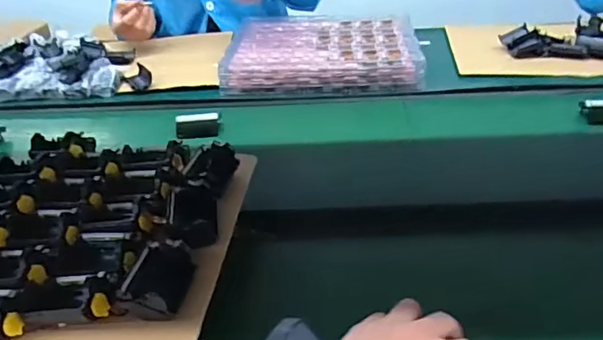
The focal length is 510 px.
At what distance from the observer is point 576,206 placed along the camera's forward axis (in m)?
0.67

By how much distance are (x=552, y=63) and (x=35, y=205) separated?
2.965ft

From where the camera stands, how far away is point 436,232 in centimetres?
76.5

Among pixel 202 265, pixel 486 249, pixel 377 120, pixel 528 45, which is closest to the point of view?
pixel 202 265

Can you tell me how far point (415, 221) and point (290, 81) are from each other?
0.33 meters

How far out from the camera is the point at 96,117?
902 millimetres

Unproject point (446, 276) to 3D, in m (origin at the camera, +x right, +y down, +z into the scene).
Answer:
(0.215, 0.157, 0.750)

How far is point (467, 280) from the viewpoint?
73.6 centimetres

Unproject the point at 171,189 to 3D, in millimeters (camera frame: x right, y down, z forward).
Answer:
(-144, 21, 571)

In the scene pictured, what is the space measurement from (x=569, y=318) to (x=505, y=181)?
0.678 feet

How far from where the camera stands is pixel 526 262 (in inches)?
27.32

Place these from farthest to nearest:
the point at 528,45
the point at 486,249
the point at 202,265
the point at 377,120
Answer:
the point at 528,45 > the point at 377,120 > the point at 486,249 > the point at 202,265

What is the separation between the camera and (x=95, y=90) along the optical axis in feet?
3.06

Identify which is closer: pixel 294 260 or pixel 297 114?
pixel 294 260

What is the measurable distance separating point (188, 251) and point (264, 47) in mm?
562

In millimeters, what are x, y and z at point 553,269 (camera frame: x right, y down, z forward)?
(336, 132, 668)

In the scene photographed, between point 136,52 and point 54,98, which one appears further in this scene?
point 136,52

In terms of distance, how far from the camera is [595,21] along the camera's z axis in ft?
3.39

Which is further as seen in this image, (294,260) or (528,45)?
(528,45)

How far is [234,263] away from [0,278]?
311mm

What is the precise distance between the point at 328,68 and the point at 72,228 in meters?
0.51

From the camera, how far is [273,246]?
77.5 cm

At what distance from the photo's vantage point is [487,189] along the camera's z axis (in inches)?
29.72
